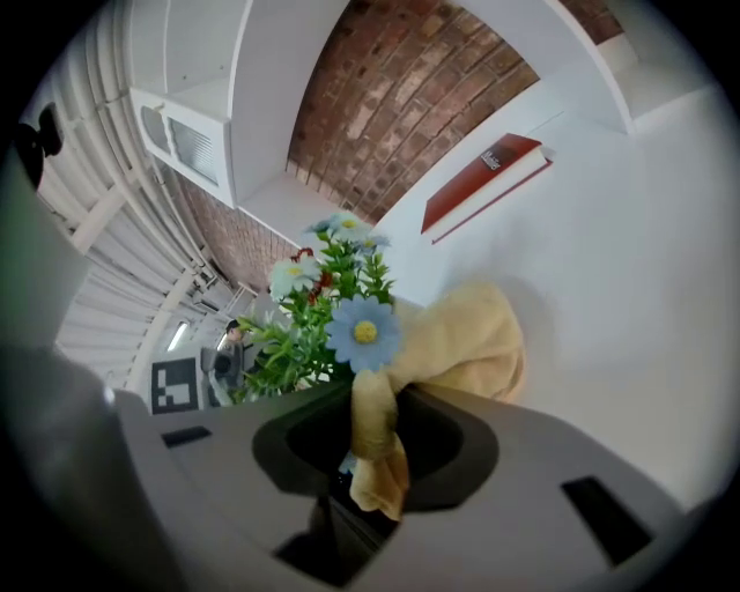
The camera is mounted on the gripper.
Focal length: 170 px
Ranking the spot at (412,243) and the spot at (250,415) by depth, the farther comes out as the spot at (412,243).
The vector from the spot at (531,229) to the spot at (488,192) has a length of twelve centimetres.
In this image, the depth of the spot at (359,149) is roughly forty-nine centimetres.
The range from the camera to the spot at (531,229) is fifteen centimetres.
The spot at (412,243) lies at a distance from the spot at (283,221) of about forty-three centimetres.
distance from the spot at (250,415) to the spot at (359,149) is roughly sixty-nine centimetres
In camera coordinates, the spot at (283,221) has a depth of fifty-two centimetres.
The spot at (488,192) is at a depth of twenty-three centimetres.
